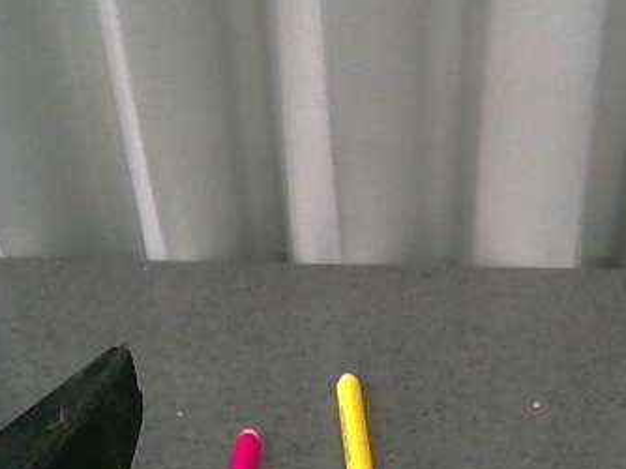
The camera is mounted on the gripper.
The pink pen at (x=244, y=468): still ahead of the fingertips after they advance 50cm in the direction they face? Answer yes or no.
No
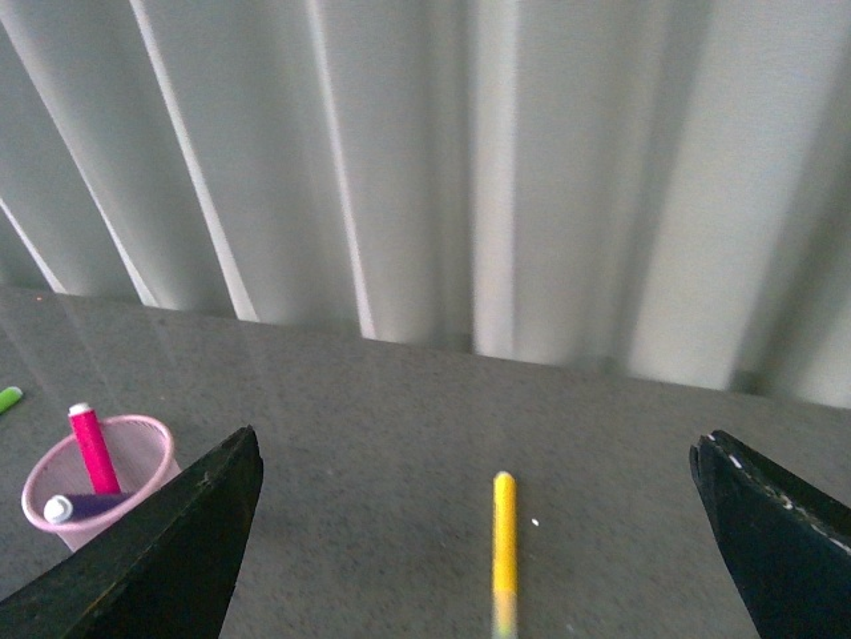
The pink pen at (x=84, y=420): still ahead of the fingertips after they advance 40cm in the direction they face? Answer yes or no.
No
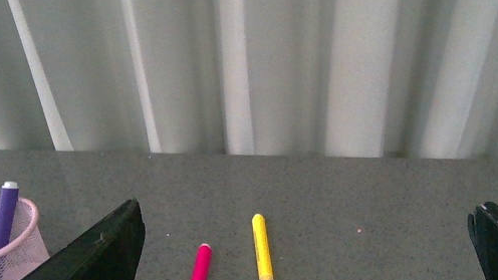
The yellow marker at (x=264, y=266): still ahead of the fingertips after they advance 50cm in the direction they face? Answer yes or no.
No
